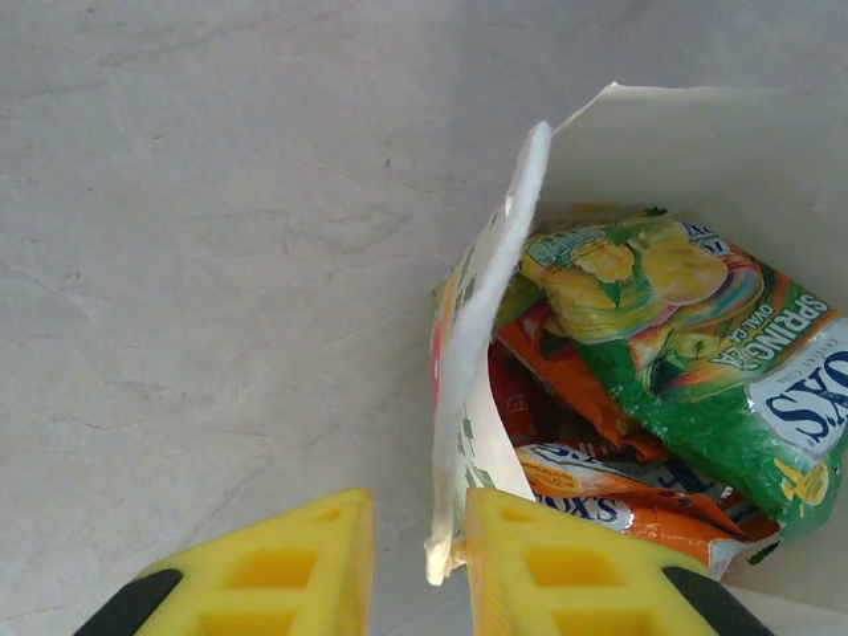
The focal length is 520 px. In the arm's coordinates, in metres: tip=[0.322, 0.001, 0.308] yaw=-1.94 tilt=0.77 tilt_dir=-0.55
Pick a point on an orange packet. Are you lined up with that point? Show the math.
Orange packet: pixel (534, 337)
Going straight down, the gripper lands at: (349, 492)
Error right in the picture ≈ 0.080 m
Error up in the picture ≈ 0.073 m
Picture right, in the arm's axes = (cos(yaw), sin(yaw)) = (cos(-1.94), sin(-1.94)) = (-0.361, -0.933)
Picture up, in the arm's axes = (-sin(yaw), cos(yaw)) = (0.933, -0.361)
Move = error right · picture right + error up · picture up = 0.080 · (-0.361, -0.933) + 0.073 · (0.933, -0.361) = (0.039, -0.101) m
New position = tip + move = (0.322, 0.001) + (0.039, -0.101) = (0.361, -0.100) m
Length of the move = √(0.039² + (-0.101)²) = 0.108 m
Lined up (within 0.02 m)? 0.108 ≥ 0.02, so no
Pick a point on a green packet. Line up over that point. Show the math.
Green packet: pixel (717, 351)
Going straight down, the gripper lands at: (349, 492)
Error right in the picture ≈ 0.127 m
Error up in the picture ≈ 0.051 m
Picture right, in the arm's axes = (cos(yaw), sin(yaw)) = (cos(-1.94), sin(-1.94)) = (-0.361, -0.933)
Picture up, in the arm's axes = (-sin(yaw), cos(yaw)) = (0.933, -0.361)
Move = error right · picture right + error up · picture up = 0.127 · (-0.361, -0.933) + 0.051 · (0.933, -0.361) = (0.002, -0.137) m
New position = tip + move = (0.322, 0.001) + (0.002, -0.137) = (0.324, -0.136) m
Length of the move = √(0.002² + (-0.137)²) = 0.137 m
Lined up to begin with (within 0.02 m)? 0.137 ≥ 0.02, so no
